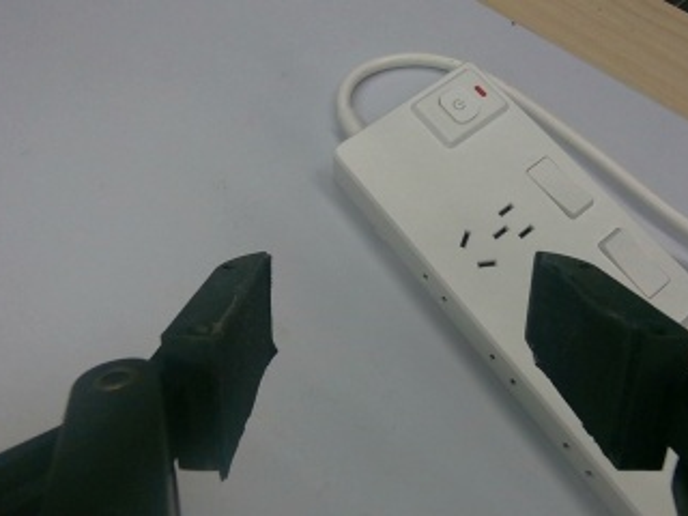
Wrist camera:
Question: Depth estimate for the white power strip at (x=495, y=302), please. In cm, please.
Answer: 18.8 cm, roughly.

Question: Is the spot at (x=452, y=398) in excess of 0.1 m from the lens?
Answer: yes

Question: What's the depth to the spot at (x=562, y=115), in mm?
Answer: I'd say 244 mm.

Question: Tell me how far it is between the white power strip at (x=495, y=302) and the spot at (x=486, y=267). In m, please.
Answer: Roughly 0.015 m.

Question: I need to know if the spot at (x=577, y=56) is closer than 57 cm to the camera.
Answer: yes

